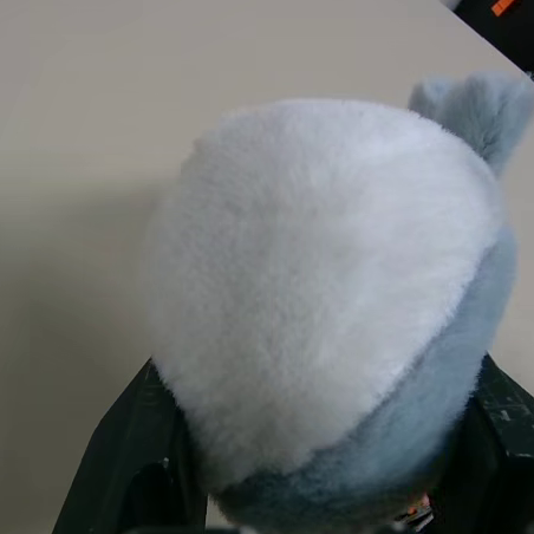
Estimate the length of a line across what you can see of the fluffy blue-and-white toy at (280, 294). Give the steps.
True size ≈ 5.3 cm
Edge pixels: (146, 276), (498, 325)
Apparent size = √((498 − 146)² + (325 − 276)²) = 355 px
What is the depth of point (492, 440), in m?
0.063
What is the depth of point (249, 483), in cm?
6.5
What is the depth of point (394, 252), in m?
0.061
